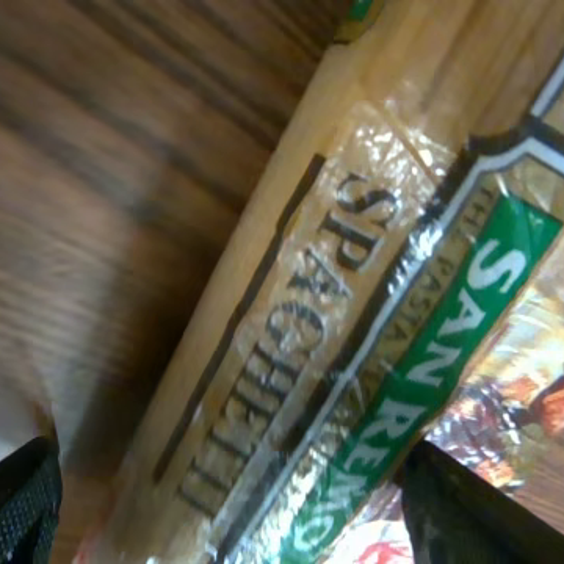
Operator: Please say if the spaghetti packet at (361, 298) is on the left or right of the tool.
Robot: right
